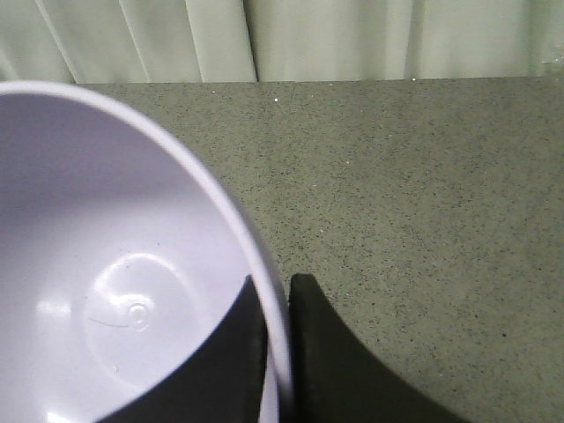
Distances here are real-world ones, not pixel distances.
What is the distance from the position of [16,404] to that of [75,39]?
698 millimetres

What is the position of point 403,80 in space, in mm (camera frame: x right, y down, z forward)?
(192, -185, 693)

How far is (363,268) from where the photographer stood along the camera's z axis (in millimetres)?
465

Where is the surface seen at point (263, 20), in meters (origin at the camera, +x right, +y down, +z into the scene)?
(-0.027, -0.271, 0.672)

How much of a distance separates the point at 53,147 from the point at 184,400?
100 mm

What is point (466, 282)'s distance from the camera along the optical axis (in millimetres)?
443

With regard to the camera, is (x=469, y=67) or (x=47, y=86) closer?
(x=47, y=86)

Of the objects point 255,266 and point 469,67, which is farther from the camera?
point 469,67

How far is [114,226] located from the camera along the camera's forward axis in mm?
158

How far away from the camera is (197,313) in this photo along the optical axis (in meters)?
0.153

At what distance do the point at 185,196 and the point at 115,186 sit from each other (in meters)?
0.026

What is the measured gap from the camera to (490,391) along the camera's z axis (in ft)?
1.220

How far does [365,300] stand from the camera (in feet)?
1.440

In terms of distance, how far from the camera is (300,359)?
8.5 centimetres

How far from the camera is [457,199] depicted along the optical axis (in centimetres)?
51.7

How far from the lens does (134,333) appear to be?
15.7cm

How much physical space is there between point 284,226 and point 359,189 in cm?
10.6

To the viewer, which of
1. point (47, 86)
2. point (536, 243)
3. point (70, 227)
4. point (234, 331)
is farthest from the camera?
point (536, 243)

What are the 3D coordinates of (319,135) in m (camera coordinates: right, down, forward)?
(0.054, -0.089, 0.623)

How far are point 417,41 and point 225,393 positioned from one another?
69.1 cm

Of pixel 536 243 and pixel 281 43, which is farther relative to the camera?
pixel 281 43

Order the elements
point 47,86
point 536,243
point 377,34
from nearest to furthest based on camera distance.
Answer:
1. point 47,86
2. point 536,243
3. point 377,34

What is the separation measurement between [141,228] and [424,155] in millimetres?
484
